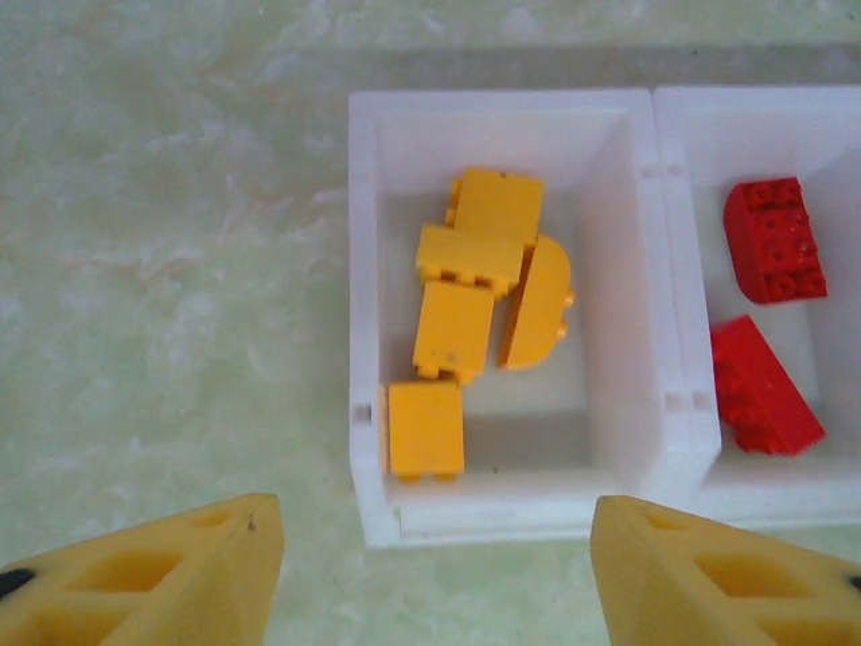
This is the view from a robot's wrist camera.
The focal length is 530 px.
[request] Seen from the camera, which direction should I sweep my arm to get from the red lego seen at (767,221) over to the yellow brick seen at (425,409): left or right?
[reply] Left
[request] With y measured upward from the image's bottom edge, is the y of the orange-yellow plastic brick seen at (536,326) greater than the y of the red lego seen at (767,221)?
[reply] No
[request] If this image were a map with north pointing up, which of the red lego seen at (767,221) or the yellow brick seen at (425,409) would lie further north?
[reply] The red lego
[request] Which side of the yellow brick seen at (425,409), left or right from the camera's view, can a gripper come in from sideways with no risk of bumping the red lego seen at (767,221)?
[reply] Left
